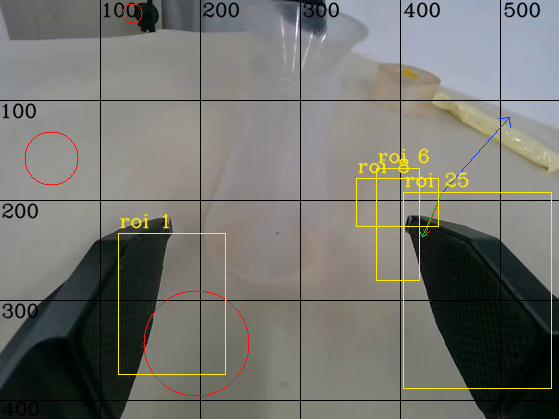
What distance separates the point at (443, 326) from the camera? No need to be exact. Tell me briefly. Estimated at 84 mm.
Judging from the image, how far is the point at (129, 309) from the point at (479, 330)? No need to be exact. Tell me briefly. Roughly 72 mm.
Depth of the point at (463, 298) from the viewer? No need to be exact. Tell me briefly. The depth is 74 mm.
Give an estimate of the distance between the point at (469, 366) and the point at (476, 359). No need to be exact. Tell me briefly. Estimated: 3 mm.
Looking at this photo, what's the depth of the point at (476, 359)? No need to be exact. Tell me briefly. Close to 70 mm.
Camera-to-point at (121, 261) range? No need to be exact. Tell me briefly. 69 mm or so.
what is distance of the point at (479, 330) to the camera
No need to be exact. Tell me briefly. 69 mm from the camera.
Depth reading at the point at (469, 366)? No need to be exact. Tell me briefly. About 72 mm from the camera.
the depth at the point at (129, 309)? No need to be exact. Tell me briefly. The point at (129, 309) sits about 71 mm away.
